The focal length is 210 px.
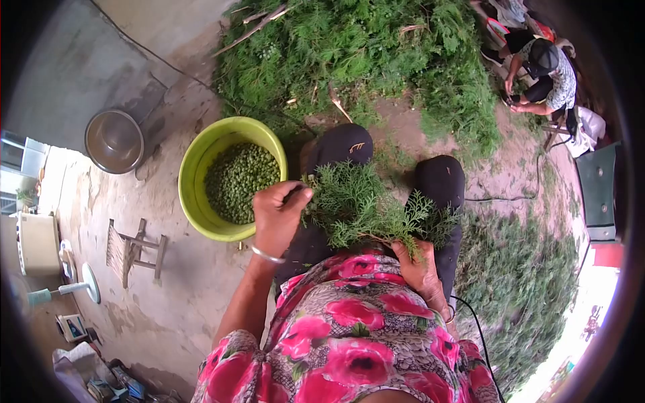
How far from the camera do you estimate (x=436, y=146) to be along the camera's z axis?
81.6 cm

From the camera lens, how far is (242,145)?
0.852 m

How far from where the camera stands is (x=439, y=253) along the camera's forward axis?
0.349m

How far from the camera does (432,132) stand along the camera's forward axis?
2.657 ft

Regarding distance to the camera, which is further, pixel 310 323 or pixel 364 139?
pixel 364 139

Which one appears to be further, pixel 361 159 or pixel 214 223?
pixel 214 223

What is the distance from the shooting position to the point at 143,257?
88.7cm

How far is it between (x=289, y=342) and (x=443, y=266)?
1.084ft

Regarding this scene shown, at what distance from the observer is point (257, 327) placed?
292 mm

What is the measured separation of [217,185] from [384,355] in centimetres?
85.7

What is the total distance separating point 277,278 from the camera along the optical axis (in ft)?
1.336

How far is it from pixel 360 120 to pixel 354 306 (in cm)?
79.4

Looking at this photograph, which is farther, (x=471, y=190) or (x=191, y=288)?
(x=191, y=288)

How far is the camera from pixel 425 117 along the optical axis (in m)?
0.844

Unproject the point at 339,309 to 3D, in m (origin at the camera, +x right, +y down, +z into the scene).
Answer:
(0.031, 0.137, 0.215)

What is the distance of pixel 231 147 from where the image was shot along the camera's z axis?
2.775 feet

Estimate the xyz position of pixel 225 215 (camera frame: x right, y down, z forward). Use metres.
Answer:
(-0.373, 0.094, 0.819)

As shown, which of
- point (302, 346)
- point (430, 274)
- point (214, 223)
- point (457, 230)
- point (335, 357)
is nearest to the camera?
point (335, 357)

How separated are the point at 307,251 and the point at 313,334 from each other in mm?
201

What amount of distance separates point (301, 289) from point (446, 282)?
0.300 meters

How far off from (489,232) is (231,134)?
4.141 feet

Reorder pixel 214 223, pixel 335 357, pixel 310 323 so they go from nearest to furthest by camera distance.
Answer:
pixel 335 357 < pixel 310 323 < pixel 214 223

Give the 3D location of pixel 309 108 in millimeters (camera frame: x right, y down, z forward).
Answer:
(-19, -383, 885)
